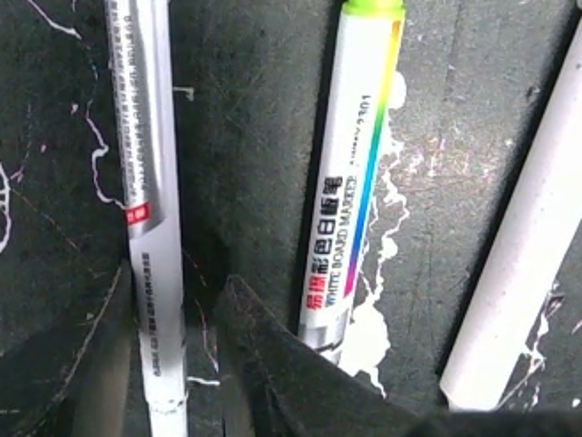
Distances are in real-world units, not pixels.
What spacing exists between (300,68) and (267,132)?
14 mm

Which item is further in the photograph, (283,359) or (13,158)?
(13,158)

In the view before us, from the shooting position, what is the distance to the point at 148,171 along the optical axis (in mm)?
123

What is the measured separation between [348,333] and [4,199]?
80mm

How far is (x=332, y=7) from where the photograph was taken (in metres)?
0.126

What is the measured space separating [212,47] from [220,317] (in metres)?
0.051

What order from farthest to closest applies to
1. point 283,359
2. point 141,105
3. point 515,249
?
point 515,249
point 141,105
point 283,359

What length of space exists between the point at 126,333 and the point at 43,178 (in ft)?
0.116

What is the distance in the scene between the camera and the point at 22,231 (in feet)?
0.461

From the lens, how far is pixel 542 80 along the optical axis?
0.137 m

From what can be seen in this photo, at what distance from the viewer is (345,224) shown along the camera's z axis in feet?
0.443

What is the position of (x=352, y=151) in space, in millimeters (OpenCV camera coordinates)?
(11, -12, 128)

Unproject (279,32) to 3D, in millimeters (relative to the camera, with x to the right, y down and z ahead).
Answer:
(-2, -34, 128)

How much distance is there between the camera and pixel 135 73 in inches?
4.46

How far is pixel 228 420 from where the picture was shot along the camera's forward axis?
0.122m

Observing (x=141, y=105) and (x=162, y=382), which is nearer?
(x=141, y=105)

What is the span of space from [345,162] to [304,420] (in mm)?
66

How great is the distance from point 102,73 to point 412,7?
5.8cm

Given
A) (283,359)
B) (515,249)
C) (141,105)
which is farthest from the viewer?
(515,249)

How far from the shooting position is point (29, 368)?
8.5 cm

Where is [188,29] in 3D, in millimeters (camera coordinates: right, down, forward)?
(-19, -35, 125)

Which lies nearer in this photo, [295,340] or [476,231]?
[295,340]

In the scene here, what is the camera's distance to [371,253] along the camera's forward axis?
150 millimetres
